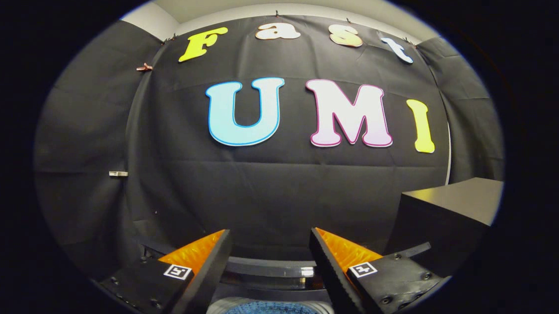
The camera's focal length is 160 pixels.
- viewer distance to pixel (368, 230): 552 mm
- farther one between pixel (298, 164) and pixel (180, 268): Pixel (298, 164)
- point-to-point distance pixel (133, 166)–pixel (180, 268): 894 mm
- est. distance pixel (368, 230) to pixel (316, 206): 282 mm
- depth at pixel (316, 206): 575 mm
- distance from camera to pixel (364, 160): 575 mm
